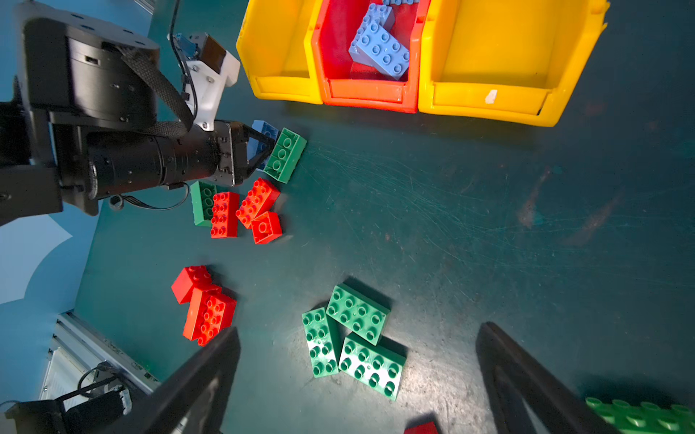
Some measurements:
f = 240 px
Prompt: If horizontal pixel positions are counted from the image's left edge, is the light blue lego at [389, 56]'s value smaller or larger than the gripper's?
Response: larger

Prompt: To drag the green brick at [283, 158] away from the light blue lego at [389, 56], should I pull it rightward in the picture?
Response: no

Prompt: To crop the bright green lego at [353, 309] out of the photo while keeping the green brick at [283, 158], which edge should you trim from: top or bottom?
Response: bottom

